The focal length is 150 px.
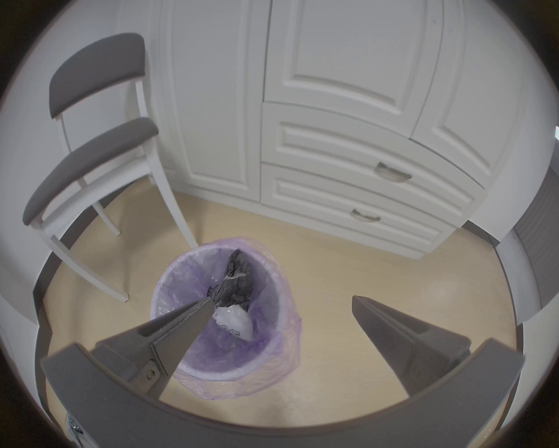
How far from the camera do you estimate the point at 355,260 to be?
0.56 meters

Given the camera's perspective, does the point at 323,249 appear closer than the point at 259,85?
No

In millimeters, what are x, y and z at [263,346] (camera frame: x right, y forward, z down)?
(-25, 191, 185)

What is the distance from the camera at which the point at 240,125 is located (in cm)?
39.8

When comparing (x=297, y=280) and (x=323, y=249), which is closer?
(x=297, y=280)

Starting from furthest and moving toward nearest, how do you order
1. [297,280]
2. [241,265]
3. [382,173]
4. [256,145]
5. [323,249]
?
1. [323,249]
2. [297,280]
3. [256,145]
4. [382,173]
5. [241,265]

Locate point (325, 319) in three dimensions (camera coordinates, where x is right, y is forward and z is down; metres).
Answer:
(0.143, 0.409, 0.293)

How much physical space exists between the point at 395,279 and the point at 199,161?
0.93 metres

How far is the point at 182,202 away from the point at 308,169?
644 millimetres

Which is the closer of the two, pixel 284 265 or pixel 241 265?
pixel 241 265

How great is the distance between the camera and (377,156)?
342 millimetres

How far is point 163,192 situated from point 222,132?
0.28 metres

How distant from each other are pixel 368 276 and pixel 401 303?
0.584 feet

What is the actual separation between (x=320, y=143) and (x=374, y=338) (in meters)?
0.42

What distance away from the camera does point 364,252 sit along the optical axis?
1.922ft

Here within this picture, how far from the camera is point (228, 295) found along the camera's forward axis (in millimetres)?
268

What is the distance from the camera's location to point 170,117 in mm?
419

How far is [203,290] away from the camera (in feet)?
0.93

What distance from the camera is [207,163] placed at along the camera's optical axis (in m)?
0.54

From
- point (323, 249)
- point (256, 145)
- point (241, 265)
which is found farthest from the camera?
point (323, 249)

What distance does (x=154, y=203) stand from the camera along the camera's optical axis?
672 mm

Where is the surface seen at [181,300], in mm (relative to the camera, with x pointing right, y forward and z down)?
(-185, 236, 143)

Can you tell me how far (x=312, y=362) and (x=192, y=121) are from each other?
33.27 inches
